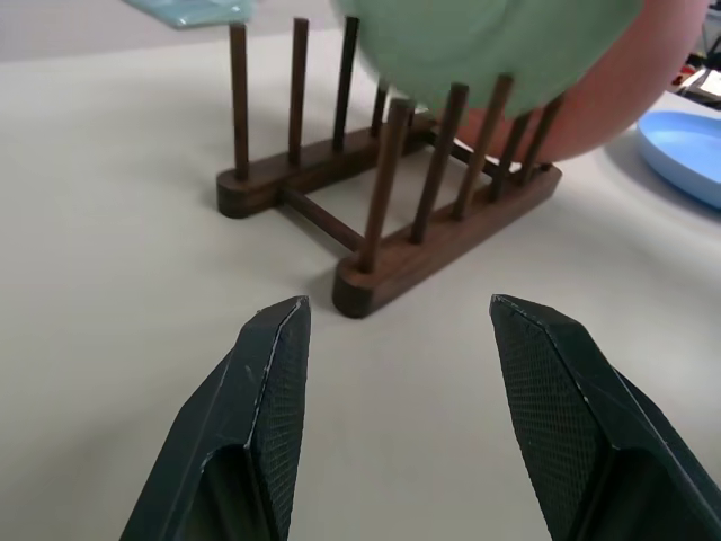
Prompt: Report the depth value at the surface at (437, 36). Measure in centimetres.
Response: 21.7 centimetres

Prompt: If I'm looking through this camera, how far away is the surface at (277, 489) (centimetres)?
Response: 6.9 centimetres

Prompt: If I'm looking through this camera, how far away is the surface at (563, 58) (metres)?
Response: 0.195 metres

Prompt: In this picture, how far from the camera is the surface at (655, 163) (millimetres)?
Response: 370 millimetres

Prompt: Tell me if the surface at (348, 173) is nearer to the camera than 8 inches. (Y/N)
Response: N

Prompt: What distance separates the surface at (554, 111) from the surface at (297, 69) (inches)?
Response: 5.8 inches

